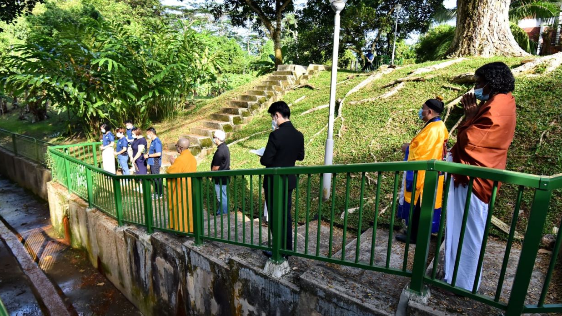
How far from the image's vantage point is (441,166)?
1.89 metres

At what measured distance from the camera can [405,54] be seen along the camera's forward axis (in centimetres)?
1833

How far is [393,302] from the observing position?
2.19m

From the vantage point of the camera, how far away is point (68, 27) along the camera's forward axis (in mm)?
8954

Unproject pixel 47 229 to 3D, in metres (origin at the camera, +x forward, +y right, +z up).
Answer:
(7.52, -5.34, -1.63)

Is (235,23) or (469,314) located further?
(235,23)

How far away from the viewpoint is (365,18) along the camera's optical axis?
18524 millimetres

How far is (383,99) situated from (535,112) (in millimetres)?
2957

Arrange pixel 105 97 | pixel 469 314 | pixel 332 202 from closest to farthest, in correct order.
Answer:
pixel 469 314
pixel 332 202
pixel 105 97

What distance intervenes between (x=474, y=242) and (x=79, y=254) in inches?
264

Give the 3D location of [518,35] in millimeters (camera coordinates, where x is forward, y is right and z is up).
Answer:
(10600, 7806, 4045)

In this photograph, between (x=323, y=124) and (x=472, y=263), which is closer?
(x=472, y=263)

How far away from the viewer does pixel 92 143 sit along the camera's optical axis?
7.77 m

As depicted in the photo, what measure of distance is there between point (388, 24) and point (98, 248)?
61.2 ft

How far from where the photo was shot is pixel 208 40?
445 inches

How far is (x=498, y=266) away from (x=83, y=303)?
5.43m

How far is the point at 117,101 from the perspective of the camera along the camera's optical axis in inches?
364

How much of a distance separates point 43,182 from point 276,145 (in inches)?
335

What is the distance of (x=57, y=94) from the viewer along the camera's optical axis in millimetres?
8676

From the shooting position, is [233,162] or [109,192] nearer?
[109,192]

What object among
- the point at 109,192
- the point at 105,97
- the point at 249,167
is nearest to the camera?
the point at 109,192

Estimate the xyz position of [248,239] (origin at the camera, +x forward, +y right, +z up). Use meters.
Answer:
(3.57, -0.36, -0.89)

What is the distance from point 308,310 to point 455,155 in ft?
5.25
